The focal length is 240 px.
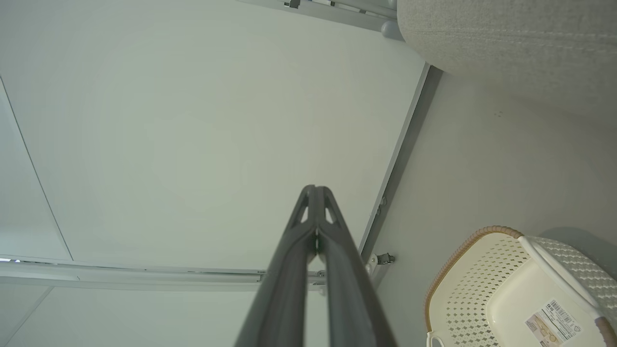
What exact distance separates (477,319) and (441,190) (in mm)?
328

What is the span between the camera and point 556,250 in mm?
302

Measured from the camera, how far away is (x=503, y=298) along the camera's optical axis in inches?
17.71

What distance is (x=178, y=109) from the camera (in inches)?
26.89

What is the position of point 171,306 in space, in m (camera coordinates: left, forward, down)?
(0.466, 0.795, 0.457)

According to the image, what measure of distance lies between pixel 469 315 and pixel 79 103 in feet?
3.639

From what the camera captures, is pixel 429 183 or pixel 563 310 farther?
pixel 429 183

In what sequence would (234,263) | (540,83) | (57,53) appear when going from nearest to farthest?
1. (540,83)
2. (57,53)
3. (234,263)

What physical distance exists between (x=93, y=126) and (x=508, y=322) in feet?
3.733

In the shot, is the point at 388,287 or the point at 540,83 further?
the point at 388,287

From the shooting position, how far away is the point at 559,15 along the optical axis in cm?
13.8

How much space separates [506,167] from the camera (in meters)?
0.493

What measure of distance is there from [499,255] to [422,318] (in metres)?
0.424

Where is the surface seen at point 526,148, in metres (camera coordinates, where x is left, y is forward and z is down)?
(-0.434, 0.455, -0.049)

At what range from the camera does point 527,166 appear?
451 millimetres

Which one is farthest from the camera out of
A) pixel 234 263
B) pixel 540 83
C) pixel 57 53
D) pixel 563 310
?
pixel 234 263

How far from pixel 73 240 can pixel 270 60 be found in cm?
99.9

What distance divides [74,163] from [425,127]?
1.133m

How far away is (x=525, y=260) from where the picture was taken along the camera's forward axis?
15.82 inches

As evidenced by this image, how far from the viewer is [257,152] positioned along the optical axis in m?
0.771

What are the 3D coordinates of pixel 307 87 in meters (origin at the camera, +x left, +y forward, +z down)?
(-0.001, 0.690, -0.249)

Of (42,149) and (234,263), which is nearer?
(42,149)

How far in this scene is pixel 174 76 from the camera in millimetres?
642
